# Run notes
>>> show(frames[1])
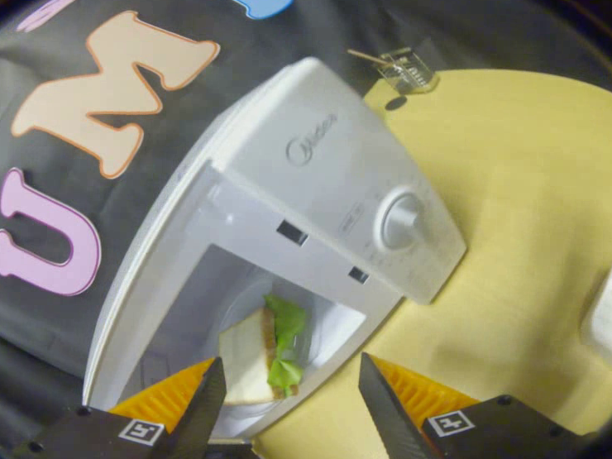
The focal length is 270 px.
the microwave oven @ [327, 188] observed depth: 5.4 in
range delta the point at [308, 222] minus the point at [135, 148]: -10.0 in
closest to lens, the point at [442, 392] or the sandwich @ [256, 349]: the point at [442, 392]
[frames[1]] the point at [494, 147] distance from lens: 11.5 in
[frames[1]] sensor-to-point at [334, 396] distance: 10.0 in
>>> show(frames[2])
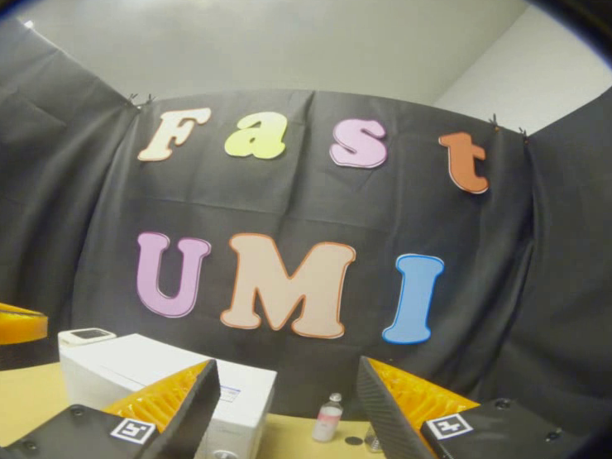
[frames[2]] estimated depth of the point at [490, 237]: 29.6 in
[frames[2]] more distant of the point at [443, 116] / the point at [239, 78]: the point at [239, 78]
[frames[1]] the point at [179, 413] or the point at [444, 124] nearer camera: the point at [179, 413]
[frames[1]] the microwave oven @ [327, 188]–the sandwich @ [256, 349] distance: 9.0 in
